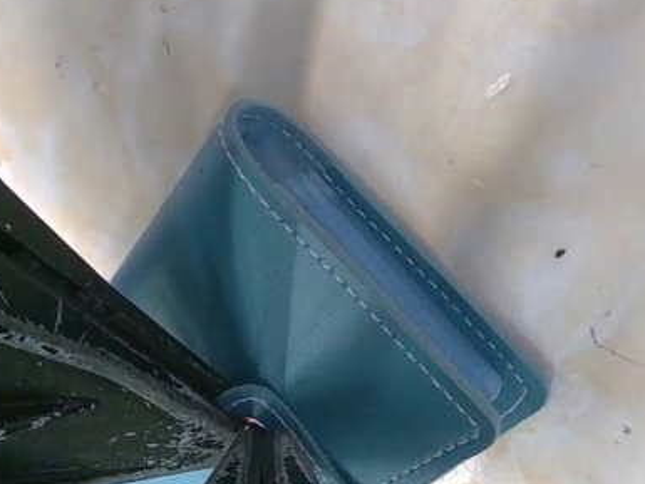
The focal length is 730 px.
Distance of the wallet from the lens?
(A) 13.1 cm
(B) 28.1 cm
A
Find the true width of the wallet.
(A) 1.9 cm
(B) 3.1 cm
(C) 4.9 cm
C
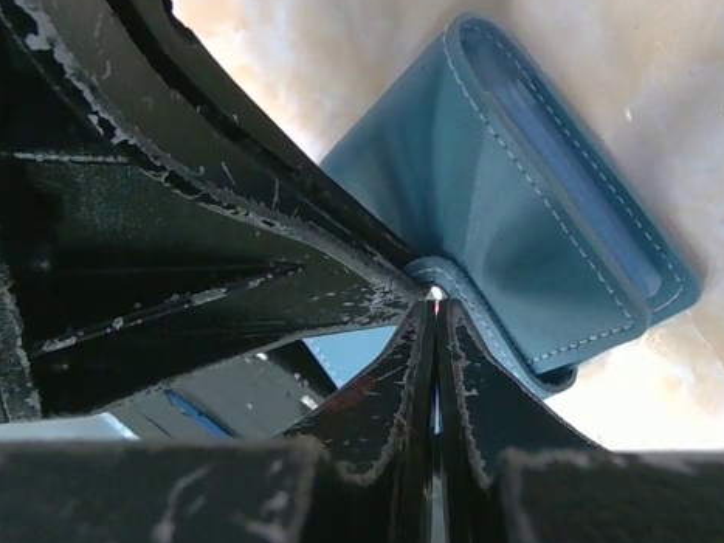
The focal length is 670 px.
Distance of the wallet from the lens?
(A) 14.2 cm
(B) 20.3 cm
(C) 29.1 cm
A
